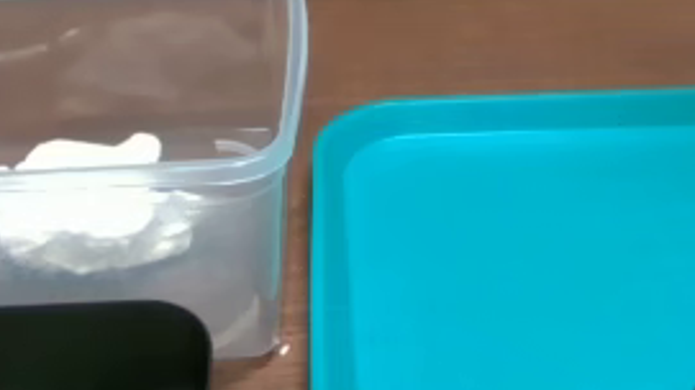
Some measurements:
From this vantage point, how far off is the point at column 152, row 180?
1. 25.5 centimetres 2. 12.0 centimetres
1.
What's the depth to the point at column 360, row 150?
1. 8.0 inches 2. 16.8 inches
2.
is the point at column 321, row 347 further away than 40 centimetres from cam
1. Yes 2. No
2.
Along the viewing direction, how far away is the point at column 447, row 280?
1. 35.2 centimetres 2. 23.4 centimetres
1.
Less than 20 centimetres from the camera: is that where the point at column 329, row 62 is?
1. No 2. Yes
1.
